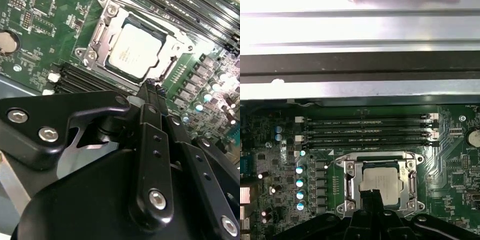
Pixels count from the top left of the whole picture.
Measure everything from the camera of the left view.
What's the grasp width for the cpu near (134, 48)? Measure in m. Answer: 0.043 m, roughly.
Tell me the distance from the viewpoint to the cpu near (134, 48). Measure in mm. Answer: It's about 202 mm away.
